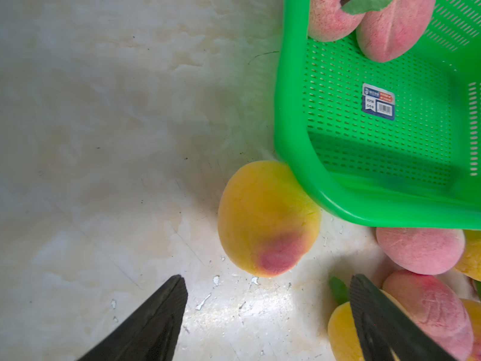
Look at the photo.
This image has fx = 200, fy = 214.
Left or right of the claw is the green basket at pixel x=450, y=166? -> right
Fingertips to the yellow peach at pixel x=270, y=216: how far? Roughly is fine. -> 4cm
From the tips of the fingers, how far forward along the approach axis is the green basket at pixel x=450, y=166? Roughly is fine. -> 21cm
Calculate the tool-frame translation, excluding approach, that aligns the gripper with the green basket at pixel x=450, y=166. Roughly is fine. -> 28cm right, then 4cm down
